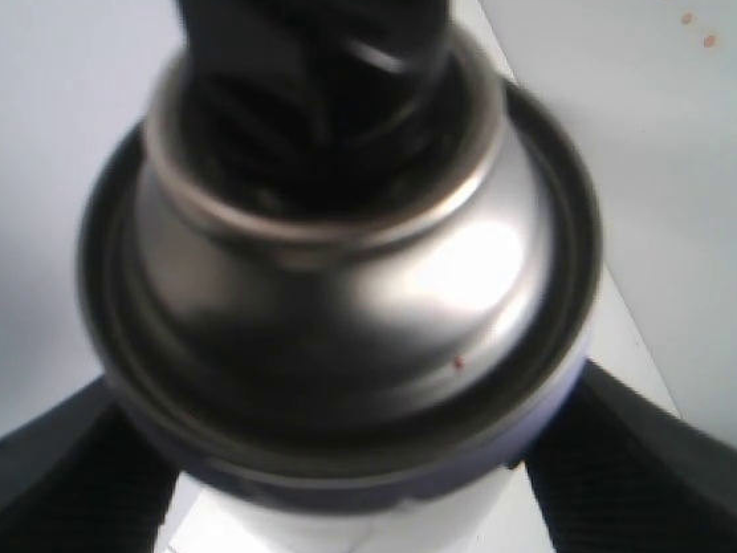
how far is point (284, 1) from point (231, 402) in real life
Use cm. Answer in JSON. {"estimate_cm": 4.6}
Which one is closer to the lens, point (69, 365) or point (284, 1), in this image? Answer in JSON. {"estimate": "point (284, 1)"}
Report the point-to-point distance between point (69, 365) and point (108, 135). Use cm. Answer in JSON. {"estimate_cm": 7.8}
